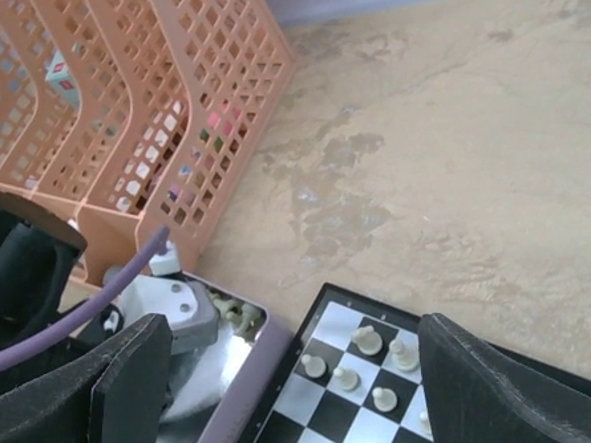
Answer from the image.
Check whether the distance from the camera to point 493,381 exceeds 7cm. -> Yes.
Looking at this photo, what's the depth of point 69,190 (cm)? Tell me briefly. -> The depth of point 69,190 is 62.2cm.
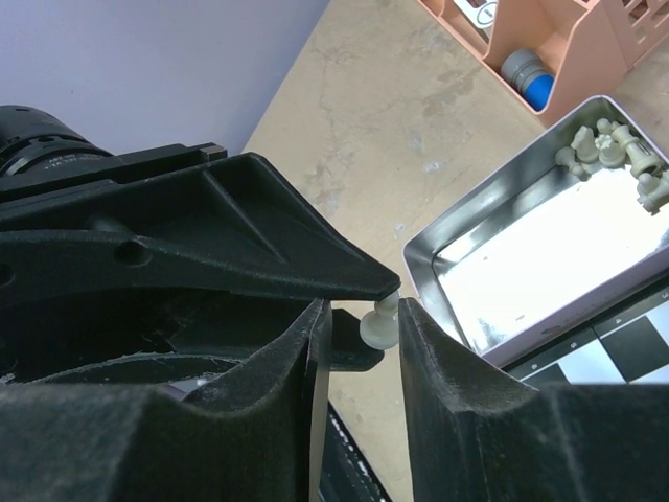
Check whether the distance from the camera to point 328,303 exceeds 6cm. -> Yes.
Looking at this photo, what's the depth of point 366,290 (cm)? Tell me briefly. -> The depth of point 366,290 is 14.6cm.
